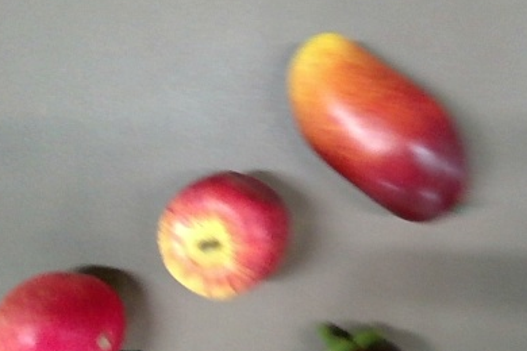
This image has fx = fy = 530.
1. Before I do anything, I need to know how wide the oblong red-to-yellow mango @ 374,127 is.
Approximately 2.4 inches.
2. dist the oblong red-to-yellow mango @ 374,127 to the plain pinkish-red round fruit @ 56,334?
I'd say 8.6 inches.
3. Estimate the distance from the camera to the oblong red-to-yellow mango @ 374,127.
Looks like 10.4 inches.
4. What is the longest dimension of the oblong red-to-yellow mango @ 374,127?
It comes to about 4.7 inches.
